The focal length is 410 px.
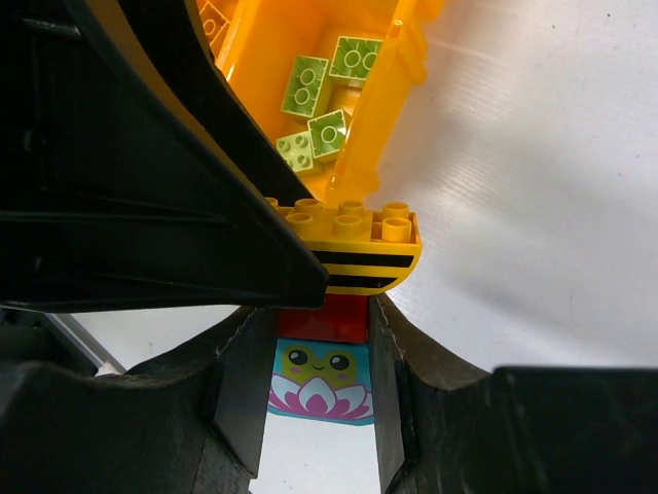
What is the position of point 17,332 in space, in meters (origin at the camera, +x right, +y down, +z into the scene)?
(-0.364, 0.100, 0.455)

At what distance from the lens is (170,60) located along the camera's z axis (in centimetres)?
12.7

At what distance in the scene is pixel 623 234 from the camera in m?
0.26

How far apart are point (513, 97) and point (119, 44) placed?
0.27m

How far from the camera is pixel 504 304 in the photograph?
0.28 metres

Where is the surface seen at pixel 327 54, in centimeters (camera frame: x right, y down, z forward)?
(-0.8, -16.2, 34.1)

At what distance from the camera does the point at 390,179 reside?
32.1 centimetres

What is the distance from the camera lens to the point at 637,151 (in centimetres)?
25.5

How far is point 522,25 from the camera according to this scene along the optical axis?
11.14 inches

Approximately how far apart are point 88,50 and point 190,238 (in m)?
0.04

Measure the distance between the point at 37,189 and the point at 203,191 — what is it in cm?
3.7

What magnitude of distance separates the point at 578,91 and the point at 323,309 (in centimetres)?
24.4

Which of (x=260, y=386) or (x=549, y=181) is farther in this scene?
(x=549, y=181)

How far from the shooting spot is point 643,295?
0.25m

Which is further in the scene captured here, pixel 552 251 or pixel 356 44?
pixel 356 44

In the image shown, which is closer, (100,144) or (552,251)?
(100,144)

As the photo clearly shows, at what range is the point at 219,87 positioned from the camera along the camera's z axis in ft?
0.47
